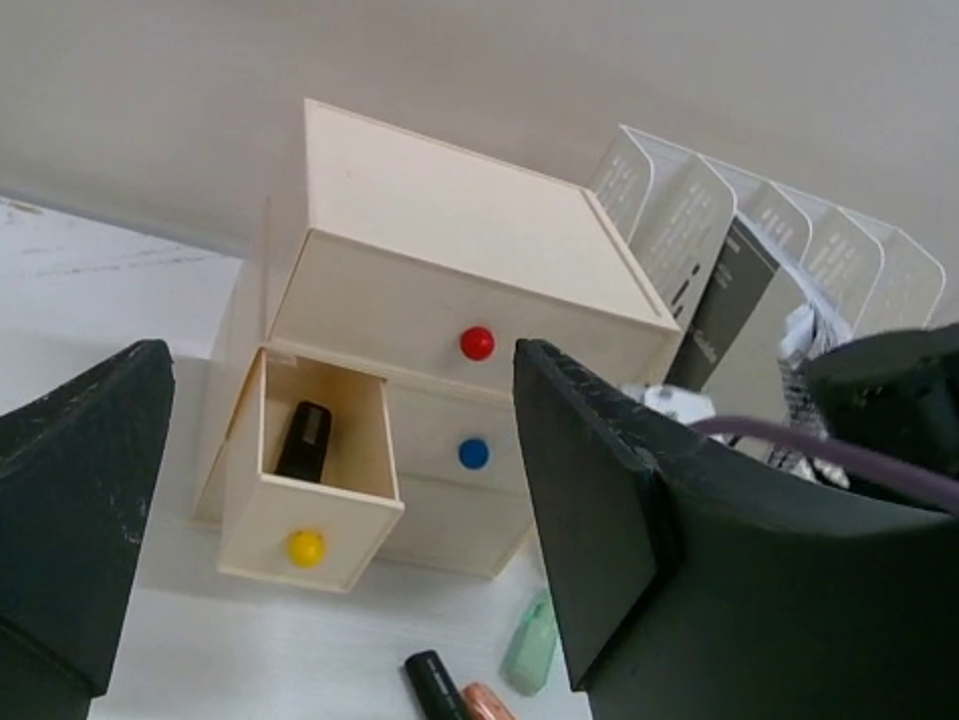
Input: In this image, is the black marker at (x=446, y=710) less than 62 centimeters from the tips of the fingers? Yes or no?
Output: yes
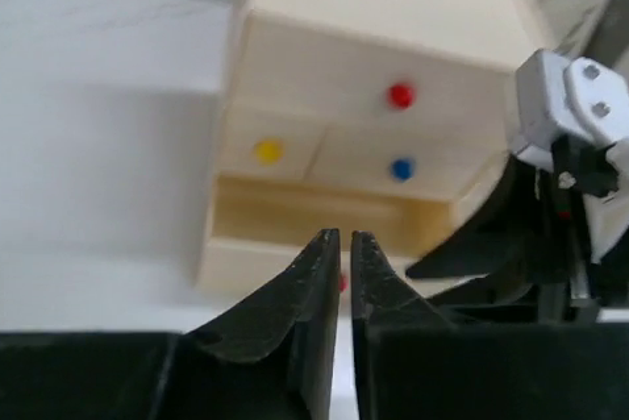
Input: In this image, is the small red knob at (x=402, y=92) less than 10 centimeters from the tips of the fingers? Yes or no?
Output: no
